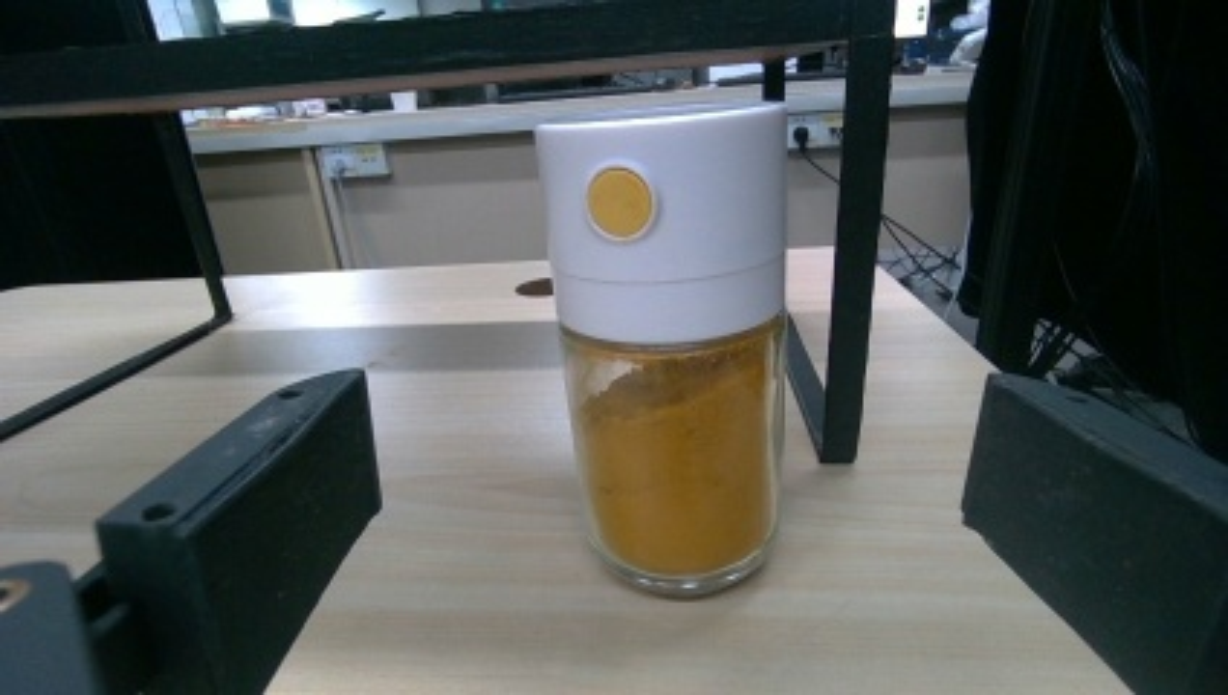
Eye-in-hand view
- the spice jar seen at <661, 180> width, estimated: 5.2 cm
